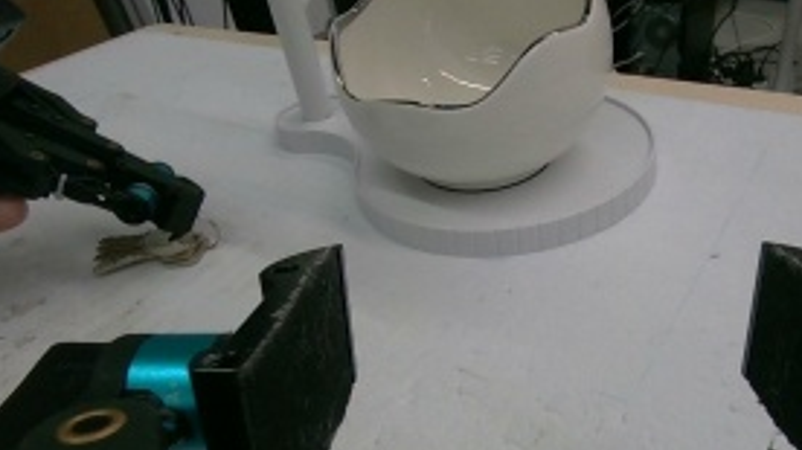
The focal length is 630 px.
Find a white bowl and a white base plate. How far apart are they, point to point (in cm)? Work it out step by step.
White bowl: at (472, 53), depth ≈ 34.6 cm
White base plate: at (539, 213), depth ≈ 30.1 cm
Difference across the image ≈ 10.1 cm
Depth difference = 34.6 - 30.1 = 4.5 cm
Distance = √(difference across the image² + depth difference²) = √(10.1² + 4.5²) = 11.1 cm
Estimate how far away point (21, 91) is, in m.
0.30
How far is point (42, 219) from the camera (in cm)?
37.7
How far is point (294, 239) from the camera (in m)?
0.33
